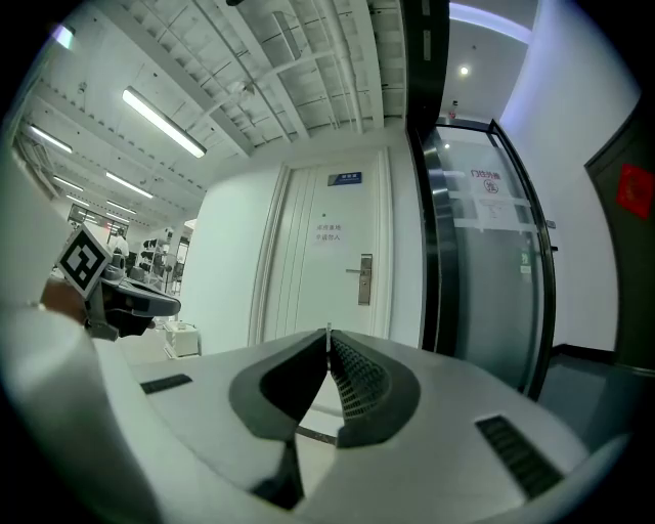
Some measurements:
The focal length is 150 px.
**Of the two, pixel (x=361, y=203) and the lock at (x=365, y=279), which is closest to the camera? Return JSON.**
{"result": "lock at (x=365, y=279)"}

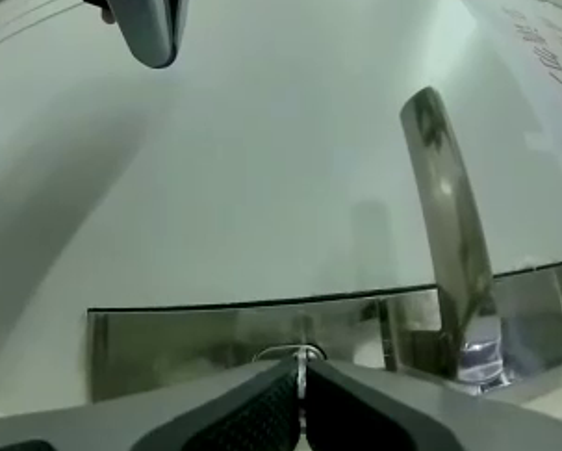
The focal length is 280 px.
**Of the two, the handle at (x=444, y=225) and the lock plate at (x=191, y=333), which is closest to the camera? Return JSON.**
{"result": "handle"}

